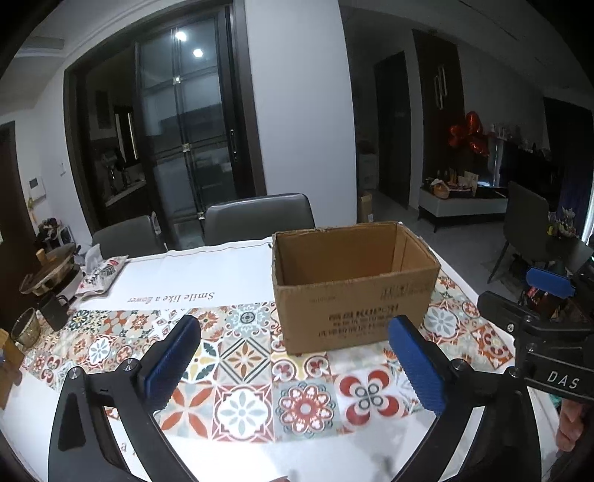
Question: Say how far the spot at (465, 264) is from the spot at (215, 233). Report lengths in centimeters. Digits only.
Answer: 192.2

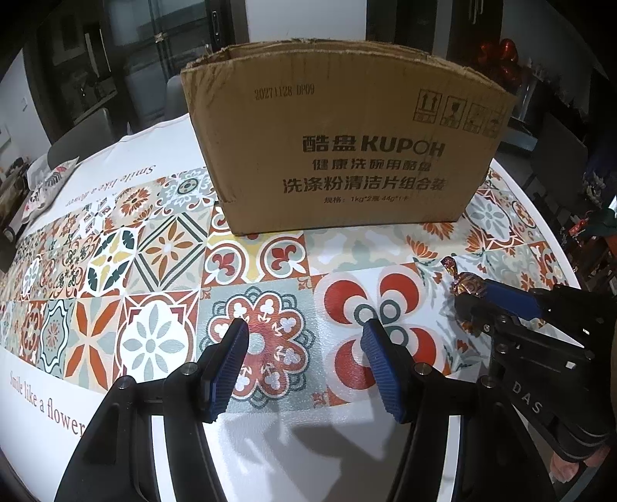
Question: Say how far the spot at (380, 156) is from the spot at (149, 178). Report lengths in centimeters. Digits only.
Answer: 32.8

